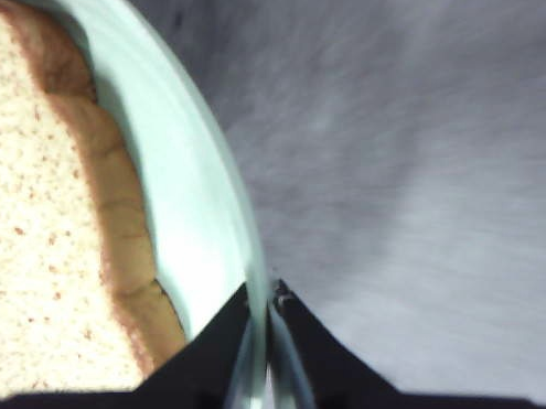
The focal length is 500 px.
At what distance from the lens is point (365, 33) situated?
0.609ft

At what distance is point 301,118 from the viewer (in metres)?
0.198

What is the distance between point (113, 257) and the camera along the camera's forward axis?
18.2 cm

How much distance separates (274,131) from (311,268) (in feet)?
0.195

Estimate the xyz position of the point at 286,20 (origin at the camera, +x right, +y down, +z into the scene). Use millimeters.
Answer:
(5, -71, 192)

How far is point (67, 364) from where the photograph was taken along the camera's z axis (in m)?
0.200

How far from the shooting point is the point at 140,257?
0.622 ft

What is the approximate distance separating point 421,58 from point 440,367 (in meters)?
0.123

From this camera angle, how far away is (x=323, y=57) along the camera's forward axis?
0.627 feet

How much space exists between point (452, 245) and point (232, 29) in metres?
0.121

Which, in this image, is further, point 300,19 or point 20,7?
point 300,19

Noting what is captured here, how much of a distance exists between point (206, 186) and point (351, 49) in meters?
0.080

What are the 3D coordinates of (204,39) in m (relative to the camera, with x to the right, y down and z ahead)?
(-0.028, -0.067, 0.201)

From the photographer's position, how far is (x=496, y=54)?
0.176 metres

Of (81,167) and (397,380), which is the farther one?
(397,380)

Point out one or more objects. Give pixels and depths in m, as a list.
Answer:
- bread (1, 190): 0.190 m

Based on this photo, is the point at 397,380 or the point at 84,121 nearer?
the point at 84,121

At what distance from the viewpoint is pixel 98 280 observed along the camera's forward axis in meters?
0.183
